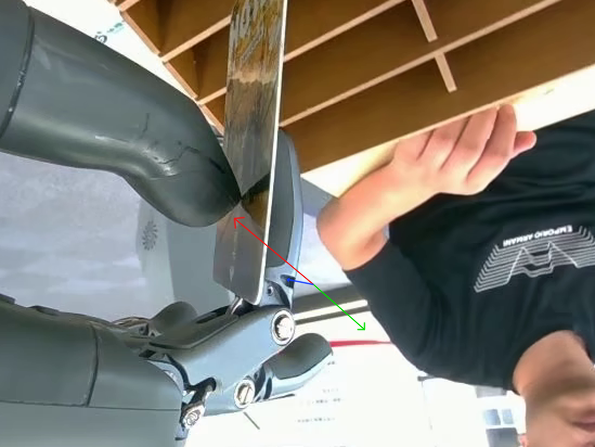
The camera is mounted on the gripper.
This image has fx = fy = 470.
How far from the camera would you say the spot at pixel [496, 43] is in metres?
0.207
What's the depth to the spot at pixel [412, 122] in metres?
0.219
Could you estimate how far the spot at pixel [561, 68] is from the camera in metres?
0.197
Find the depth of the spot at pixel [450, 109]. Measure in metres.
0.213
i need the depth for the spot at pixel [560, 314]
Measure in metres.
0.790
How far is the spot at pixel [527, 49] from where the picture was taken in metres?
0.202
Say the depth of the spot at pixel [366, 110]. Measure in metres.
0.228
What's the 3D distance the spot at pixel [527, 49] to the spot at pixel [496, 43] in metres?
0.012
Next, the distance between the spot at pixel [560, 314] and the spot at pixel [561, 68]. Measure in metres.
0.698
